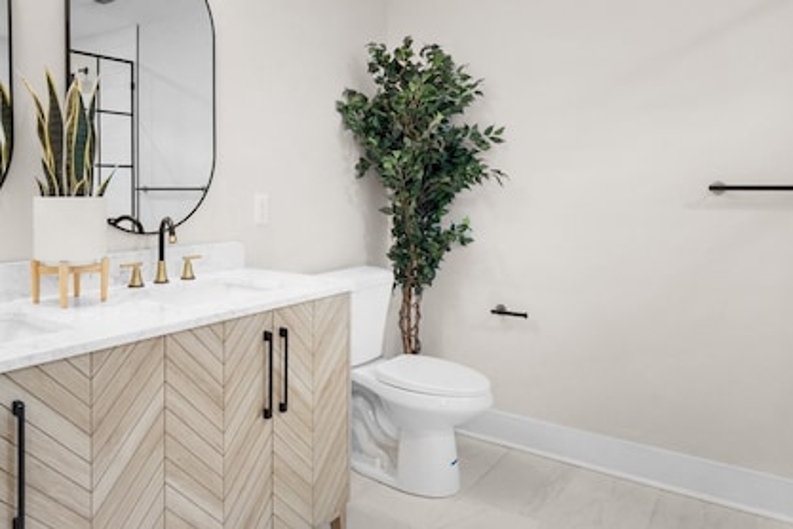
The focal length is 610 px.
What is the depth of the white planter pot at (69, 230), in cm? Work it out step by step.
Endpoints: (32, 229), (107, 229)
Physical size ~ 19.0 cm
Size in pixels = 107 - 32 = 75 px
Depth = focal length * physical size / size in pixels = 610 * 19.0 / 75 = 154.5 cm
